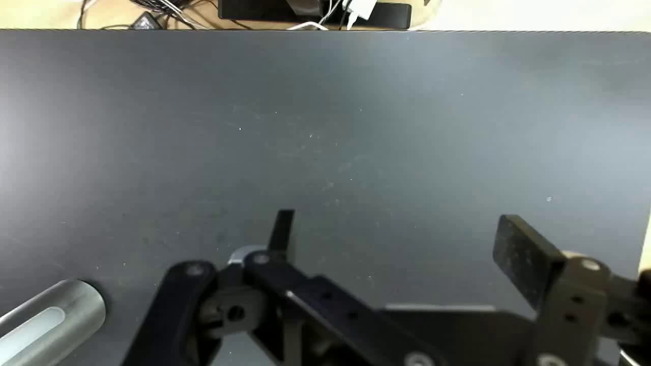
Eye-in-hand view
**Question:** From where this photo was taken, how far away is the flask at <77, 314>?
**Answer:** 53.2 centimetres.

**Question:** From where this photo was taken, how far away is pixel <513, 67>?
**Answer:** 47.3 centimetres.

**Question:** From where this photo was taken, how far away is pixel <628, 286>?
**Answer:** 11.3 centimetres.

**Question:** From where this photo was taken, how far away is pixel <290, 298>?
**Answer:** 9.2 centimetres.

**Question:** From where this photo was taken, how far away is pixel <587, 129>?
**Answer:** 48.1 centimetres.

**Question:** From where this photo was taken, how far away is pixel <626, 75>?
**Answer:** 46.4 centimetres.

